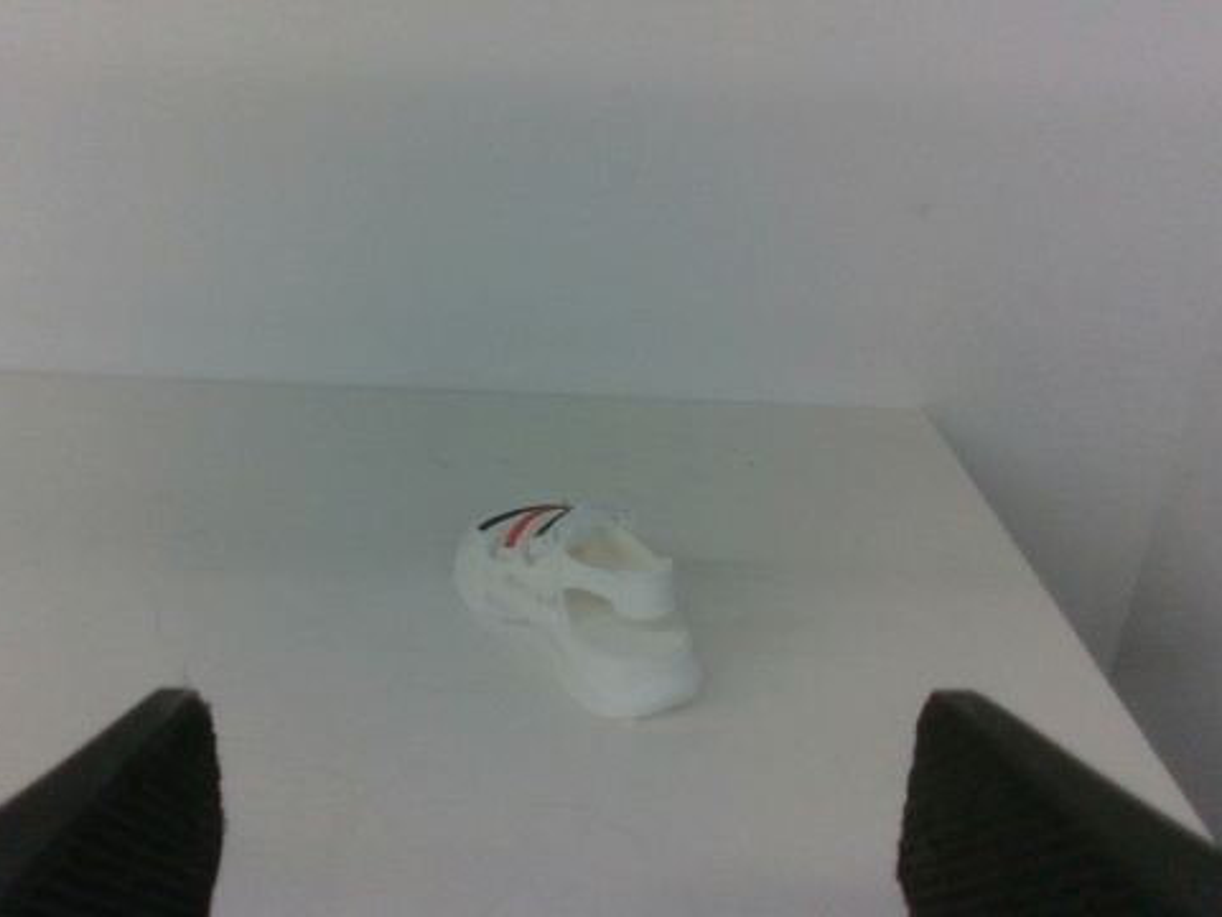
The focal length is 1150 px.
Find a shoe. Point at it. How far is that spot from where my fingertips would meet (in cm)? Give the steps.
Where the fingertips would meet: pixel (573, 763), depth ≈ 11.9 cm
Shoe: pixel (571, 607), depth ≈ 41.1 cm
Ahead = object depth - fingertip depth = 41.1 - 11.9 = 29.2 cm
Right of the fingertips ≈ 1.5 cm
Down from the fingertips ≈ 2.3 cm
Straight-line distance = √(ahead² + right² + down²) = √(29.2² + 1.5² + 2.3²) = 29.3 cm
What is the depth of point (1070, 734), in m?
0.406
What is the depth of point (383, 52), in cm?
57.7
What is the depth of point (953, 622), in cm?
46.5
